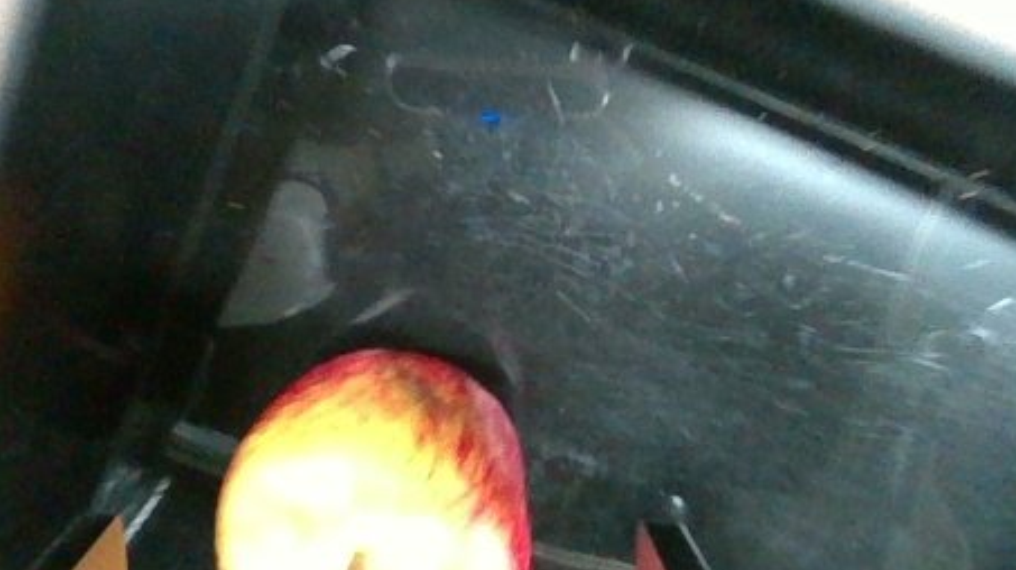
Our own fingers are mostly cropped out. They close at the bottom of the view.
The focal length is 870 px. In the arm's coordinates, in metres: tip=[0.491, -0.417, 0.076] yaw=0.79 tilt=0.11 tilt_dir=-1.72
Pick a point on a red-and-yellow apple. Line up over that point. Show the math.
Red-and-yellow apple: pixel (375, 535)
Spot straight below the gripper: (388, 543)
Offset right in the image ≈ -0.002 m
Offset up in the image ≈ 0.002 m
Image right, in the arm's axes = (cos(yaw), sin(yaw)) = (cos(0.79), sin(0.79)) = (0.704, 0.710)
Image up, in the arm's axes = (-sin(yaw), cos(yaw)) = (-0.710, 0.704)
Move = offset right × image right + offset up × image up = -0.002 × (0.704, 0.710) + 0.002 × (-0.710, 0.704) = (-0.003, 0.000) m
Target = tip + move = (0.491, -0.417) + (-0.003, 0.000) = (0.488, -0.417) m
Length of the move = √((-0.003)² + 0.000²) = 0.003 m
Lined up to begin with (within 0.02 m)? 0.003 < 0.02, so yes
